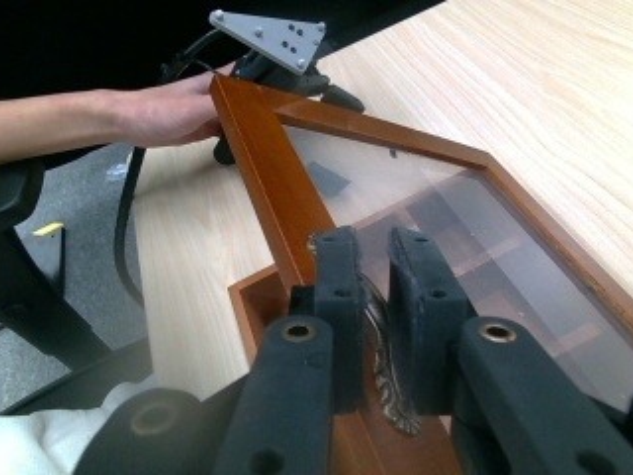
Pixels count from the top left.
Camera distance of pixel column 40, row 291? approximately 45.9 cm
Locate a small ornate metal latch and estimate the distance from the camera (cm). column 382, row 343, 10.2 cm
